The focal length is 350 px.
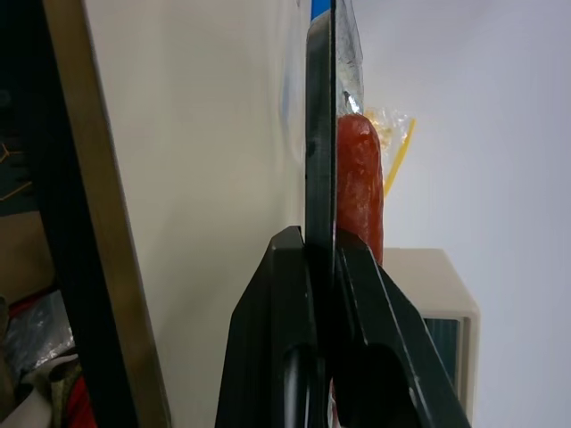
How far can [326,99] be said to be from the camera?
68 millimetres

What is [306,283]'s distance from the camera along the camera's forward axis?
6.6cm

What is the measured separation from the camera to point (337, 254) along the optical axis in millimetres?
73

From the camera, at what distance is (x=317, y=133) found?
68 millimetres

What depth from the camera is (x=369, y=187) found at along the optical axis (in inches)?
3.96

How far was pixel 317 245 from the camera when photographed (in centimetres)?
7.1

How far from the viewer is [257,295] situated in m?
0.068

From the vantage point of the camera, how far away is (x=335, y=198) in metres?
0.068

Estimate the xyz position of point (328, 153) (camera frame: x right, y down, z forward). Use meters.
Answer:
(0.008, -0.012, 0.066)

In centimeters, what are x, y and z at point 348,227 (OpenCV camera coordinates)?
(1.7, 0.3, 9.6)

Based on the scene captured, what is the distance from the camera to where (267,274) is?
7.1 cm
